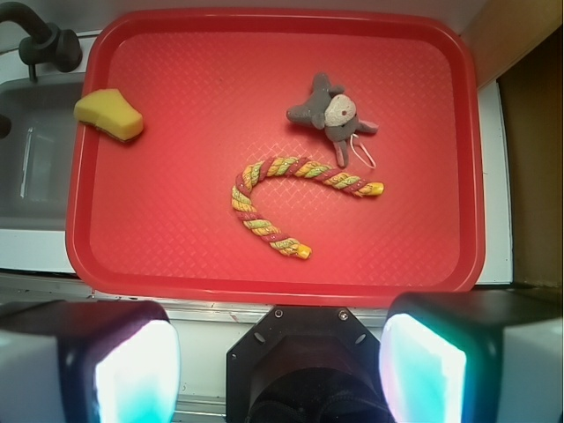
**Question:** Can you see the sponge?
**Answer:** yes

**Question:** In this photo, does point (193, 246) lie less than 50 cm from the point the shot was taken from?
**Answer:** yes

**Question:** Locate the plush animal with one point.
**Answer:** (330, 114)

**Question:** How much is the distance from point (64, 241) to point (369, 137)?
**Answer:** ~36.9 cm

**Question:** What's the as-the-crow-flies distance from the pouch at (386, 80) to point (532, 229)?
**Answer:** not in frame

